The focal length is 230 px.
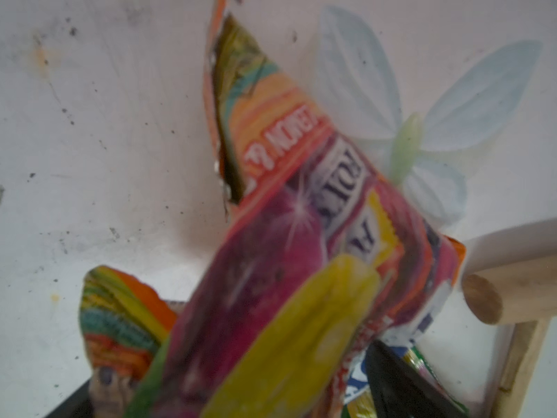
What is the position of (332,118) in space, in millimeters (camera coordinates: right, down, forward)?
(24, -38, 112)

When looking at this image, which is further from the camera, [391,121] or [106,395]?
[391,121]

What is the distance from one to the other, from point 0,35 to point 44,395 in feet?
0.553

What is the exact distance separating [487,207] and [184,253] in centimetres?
16.3

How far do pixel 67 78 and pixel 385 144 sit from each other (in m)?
0.140

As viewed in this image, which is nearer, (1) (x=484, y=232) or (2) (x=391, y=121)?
(2) (x=391, y=121)

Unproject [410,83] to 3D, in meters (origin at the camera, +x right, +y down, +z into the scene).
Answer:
(0.058, -0.053, 0.115)

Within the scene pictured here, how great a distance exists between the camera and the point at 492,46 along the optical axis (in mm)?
118

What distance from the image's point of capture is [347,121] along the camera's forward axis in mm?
113

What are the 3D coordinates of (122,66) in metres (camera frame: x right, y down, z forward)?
(-0.063, -0.054, 0.091)

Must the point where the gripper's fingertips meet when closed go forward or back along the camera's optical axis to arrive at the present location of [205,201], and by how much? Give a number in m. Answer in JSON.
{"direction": "forward", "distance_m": 0.018}

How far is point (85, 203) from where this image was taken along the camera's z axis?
3.90 inches

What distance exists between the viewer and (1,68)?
83 mm

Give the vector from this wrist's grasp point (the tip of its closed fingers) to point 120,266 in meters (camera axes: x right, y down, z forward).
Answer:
(-0.068, -0.028, 0.018)

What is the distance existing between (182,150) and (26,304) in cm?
11.0

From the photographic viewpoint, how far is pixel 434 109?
0.120 m

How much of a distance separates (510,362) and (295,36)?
0.704ft

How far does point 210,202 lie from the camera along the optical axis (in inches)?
4.33

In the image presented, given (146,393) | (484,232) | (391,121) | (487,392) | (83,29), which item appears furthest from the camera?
(487,392)

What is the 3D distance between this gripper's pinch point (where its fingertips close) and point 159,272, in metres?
0.060

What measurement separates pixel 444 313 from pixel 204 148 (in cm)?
16.7

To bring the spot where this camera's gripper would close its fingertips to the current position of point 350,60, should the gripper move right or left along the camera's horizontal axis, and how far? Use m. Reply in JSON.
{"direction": "right", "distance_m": 0.041}

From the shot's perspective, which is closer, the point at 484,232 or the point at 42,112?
the point at 42,112

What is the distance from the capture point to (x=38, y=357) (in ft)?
0.363

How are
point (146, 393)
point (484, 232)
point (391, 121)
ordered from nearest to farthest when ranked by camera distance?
point (146, 393) → point (391, 121) → point (484, 232)

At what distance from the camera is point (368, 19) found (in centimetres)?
10.6

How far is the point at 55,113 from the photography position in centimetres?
9.0
